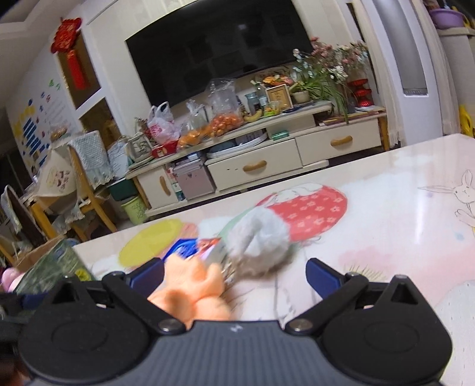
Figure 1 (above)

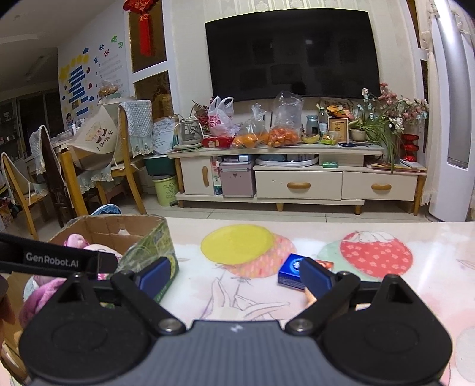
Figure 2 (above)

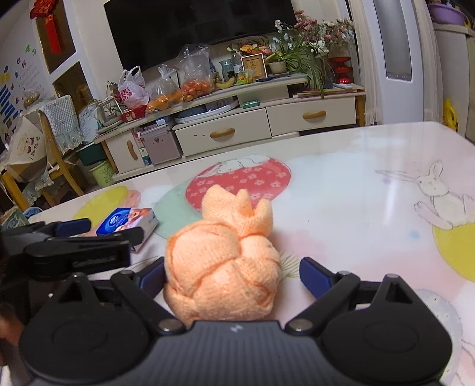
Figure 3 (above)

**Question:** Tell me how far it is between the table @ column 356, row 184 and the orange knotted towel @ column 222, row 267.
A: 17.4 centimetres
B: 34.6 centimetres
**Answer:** A

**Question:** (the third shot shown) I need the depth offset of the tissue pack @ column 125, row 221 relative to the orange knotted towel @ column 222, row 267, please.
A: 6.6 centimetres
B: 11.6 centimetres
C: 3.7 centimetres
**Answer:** B

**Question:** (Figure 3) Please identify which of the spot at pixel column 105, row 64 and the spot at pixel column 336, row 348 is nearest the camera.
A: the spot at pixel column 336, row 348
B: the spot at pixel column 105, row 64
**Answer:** A

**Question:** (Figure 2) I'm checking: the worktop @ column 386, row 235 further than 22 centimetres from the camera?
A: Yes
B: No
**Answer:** A

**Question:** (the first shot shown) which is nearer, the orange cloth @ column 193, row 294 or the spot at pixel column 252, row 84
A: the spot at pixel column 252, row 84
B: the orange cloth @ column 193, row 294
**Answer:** B

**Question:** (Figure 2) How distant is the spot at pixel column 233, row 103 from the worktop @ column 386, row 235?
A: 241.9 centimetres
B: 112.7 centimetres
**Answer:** B

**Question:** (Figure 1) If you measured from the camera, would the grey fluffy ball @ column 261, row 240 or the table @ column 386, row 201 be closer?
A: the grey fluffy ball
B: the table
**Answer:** A

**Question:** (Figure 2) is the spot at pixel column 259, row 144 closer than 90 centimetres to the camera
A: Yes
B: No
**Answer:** B

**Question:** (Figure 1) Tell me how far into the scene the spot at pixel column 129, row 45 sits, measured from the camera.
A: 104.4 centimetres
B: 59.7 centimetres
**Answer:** A

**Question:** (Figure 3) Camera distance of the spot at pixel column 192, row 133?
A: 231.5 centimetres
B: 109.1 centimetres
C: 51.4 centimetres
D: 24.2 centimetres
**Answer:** B

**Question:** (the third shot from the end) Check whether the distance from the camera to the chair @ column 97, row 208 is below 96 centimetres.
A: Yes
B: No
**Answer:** B

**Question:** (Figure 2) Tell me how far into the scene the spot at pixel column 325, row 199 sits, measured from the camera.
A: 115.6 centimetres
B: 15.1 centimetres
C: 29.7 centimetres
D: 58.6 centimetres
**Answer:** A

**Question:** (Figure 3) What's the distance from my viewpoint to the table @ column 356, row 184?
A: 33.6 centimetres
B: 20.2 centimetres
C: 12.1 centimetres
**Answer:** B

